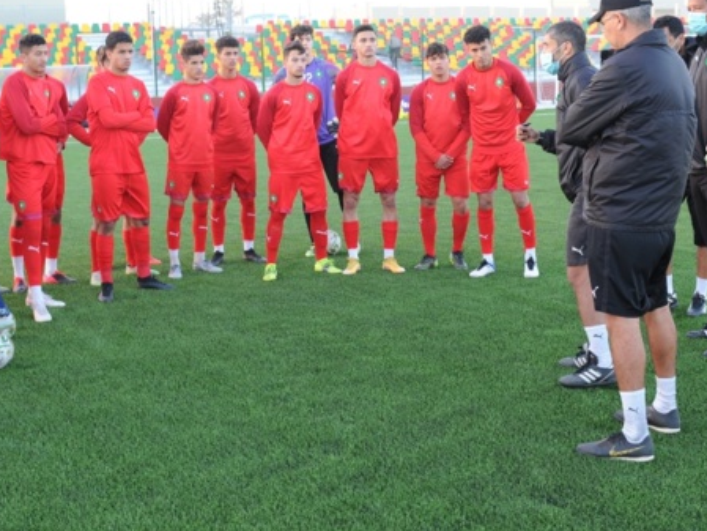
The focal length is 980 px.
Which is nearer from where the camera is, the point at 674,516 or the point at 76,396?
the point at 674,516

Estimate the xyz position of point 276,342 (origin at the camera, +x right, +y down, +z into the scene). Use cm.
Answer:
(-53, 52, 669)

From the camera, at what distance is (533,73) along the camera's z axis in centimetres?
3910

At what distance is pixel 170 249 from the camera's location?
925 centimetres

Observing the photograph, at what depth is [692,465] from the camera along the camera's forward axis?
4.45 meters

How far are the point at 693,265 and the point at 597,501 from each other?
5.31 m

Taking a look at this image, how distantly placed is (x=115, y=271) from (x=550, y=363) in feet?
16.5

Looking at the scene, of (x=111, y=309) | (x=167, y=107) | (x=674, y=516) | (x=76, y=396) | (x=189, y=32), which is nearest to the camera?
(x=674, y=516)

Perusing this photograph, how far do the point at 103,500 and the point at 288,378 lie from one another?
184cm

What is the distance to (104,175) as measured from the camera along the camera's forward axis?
8280 mm

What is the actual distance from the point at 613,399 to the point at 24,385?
11.2ft

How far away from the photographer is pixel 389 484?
14.1 ft

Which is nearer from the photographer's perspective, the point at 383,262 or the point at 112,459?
the point at 112,459

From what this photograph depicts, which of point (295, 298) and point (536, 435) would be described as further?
point (295, 298)

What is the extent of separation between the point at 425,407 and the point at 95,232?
430 cm

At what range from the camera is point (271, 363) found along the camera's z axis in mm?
6183

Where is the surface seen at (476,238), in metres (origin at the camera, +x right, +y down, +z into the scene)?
(1.36, -0.30, 10.92)

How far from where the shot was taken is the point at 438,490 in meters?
4.20

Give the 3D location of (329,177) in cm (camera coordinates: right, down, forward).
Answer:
(-26, -97, 1078)

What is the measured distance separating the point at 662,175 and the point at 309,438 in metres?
2.07

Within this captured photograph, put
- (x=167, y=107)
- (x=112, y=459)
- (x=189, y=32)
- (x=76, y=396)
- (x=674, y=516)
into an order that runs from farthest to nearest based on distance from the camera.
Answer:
1. (x=189, y=32)
2. (x=167, y=107)
3. (x=76, y=396)
4. (x=112, y=459)
5. (x=674, y=516)

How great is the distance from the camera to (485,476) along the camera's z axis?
171 inches

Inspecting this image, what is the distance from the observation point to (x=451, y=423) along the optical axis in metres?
5.04
